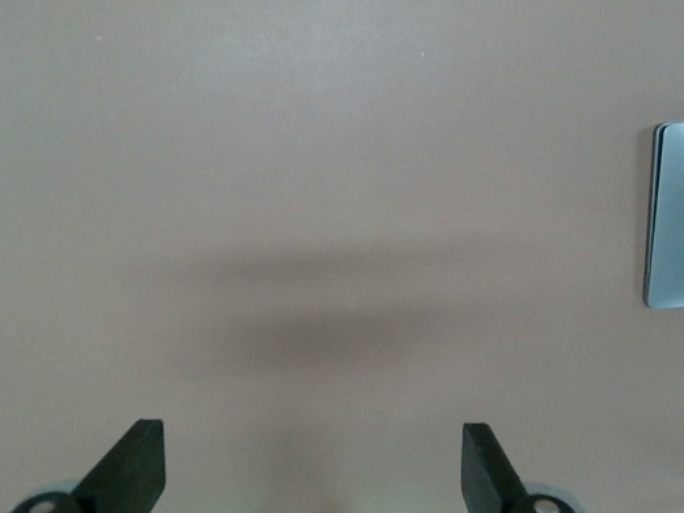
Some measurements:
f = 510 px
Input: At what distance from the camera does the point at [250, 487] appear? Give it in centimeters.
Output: about 63.6 centimeters
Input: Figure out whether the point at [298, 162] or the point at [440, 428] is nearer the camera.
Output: the point at [298, 162]
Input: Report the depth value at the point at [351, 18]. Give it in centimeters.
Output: about 50.5 centimeters
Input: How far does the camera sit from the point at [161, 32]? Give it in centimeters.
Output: about 50.4 centimeters
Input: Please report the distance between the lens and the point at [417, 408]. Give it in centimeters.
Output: about 61.4 centimeters
